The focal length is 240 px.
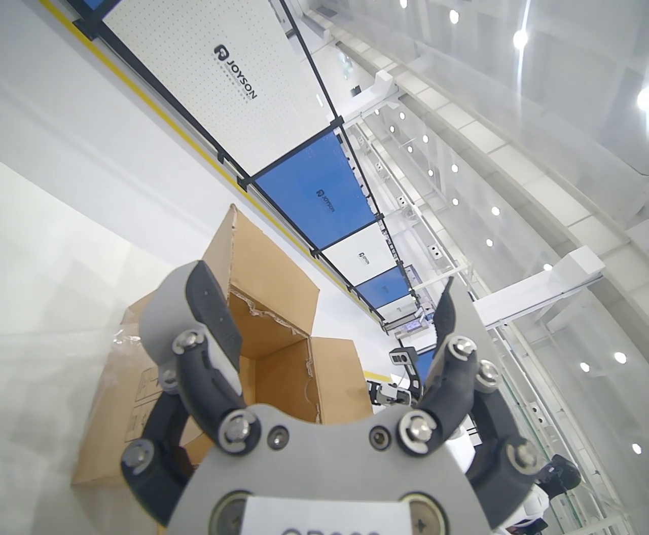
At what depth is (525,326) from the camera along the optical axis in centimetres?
816.4

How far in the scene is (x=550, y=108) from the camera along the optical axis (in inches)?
228.36

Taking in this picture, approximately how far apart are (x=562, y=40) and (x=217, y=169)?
7.943 m

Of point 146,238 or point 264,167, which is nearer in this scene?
point 146,238

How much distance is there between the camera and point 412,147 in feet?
34.519

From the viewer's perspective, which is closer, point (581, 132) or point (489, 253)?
point (581, 132)

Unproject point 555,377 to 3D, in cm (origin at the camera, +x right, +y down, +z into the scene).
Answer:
(729.8, 359.1, 734.6)

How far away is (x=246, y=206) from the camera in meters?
2.342

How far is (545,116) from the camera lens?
6.065m

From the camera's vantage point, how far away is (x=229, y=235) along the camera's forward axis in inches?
14.80

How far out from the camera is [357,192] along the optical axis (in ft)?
9.517

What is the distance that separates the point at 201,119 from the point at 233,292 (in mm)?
2176

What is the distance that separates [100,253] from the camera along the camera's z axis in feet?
1.218

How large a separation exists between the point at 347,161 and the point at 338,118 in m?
0.455

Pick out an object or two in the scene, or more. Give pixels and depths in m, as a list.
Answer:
- box (274, 329): 0.475 m

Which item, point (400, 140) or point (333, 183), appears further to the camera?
point (400, 140)

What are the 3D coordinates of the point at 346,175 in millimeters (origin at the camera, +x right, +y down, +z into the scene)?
(176, -1022, 2664)

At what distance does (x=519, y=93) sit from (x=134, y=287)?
9.680 metres
